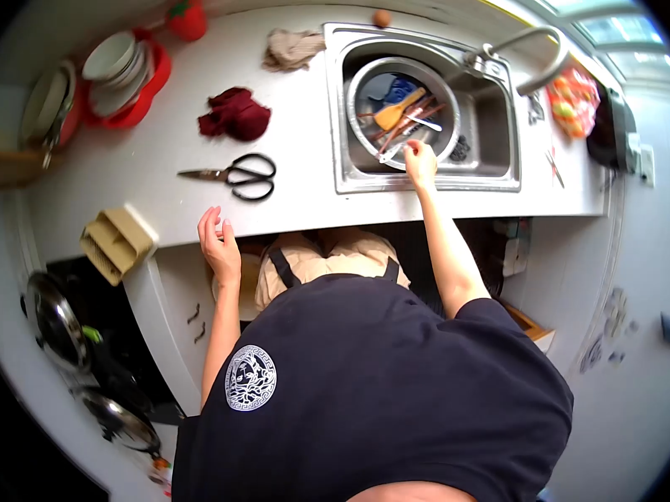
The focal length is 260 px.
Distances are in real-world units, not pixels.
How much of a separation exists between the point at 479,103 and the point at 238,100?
71.4cm

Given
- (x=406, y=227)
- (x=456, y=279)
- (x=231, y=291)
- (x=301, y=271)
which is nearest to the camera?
(x=456, y=279)

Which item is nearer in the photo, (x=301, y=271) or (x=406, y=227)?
(x=301, y=271)

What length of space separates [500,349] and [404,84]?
715mm

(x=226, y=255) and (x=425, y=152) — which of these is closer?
(x=226, y=255)

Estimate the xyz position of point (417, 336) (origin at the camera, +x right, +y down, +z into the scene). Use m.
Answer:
(0.071, 0.073, 0.205)

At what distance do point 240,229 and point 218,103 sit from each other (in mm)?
285

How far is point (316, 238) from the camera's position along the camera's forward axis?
0.764 meters

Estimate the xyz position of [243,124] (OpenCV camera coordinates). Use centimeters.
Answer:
(-17.5, -24.4, 43.0)

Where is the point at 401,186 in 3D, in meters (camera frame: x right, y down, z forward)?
(0.154, -0.150, 0.578)

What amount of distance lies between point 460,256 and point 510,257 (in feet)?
4.147

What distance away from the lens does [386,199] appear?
0.576 meters

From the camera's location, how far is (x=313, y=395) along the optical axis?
18.5cm

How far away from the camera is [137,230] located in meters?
0.451

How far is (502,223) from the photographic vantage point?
4.243 ft

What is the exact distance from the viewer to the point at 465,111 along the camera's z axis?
710 millimetres

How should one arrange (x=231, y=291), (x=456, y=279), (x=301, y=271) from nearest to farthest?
(x=456, y=279) < (x=231, y=291) < (x=301, y=271)

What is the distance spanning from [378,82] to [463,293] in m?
0.615

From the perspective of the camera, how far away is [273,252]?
0.626 metres

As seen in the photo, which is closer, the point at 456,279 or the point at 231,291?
the point at 456,279

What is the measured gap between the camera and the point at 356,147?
0.743 m

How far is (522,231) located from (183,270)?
1824 mm

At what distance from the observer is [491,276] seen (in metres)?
1.526
